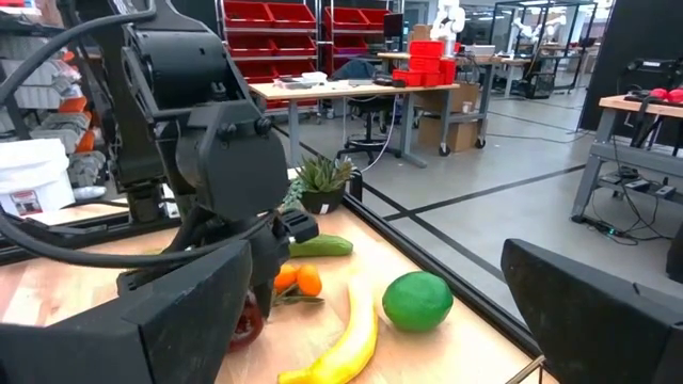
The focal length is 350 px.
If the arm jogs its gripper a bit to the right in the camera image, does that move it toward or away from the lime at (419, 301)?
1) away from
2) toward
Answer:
2
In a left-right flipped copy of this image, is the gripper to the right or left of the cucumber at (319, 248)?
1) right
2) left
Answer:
2
